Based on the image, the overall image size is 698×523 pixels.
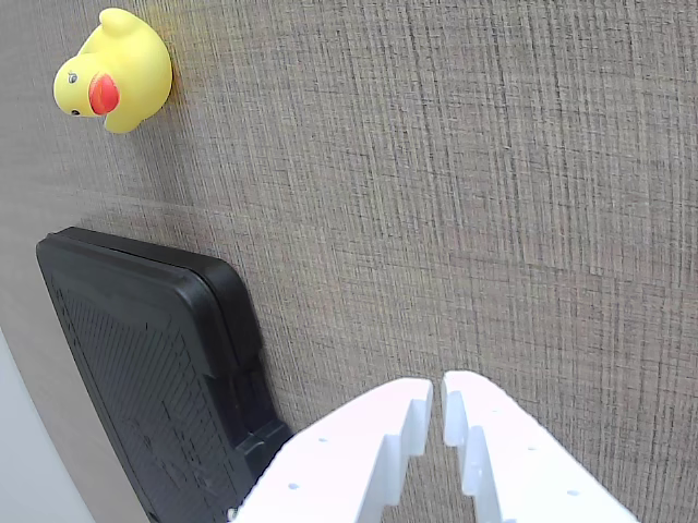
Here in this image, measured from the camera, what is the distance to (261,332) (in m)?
0.159

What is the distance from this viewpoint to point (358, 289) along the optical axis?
0.444 ft

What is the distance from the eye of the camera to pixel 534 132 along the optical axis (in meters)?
0.099

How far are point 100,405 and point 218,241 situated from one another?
11.2 cm

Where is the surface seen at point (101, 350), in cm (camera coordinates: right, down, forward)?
(-10.1, 3.2, 18.3)

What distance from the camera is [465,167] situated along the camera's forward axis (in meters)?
0.110

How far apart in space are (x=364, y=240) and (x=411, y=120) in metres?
0.030

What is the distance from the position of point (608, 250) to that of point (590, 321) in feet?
0.051

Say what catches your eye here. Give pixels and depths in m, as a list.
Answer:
- slab (153, 381): 0.169 m
- duck (113, 70): 0.121 m

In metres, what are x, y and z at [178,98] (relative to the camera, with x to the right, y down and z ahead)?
(-0.055, -0.041, 0.140)

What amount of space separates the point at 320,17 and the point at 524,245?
60 mm

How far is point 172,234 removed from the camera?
0.536 ft

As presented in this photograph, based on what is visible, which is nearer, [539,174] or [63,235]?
[539,174]

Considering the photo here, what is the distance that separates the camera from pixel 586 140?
0.096m

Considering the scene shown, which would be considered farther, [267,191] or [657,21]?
[267,191]

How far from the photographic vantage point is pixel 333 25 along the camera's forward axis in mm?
111

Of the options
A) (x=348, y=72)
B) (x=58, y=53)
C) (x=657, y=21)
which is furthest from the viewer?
(x=58, y=53)

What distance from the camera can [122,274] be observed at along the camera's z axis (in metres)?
0.154
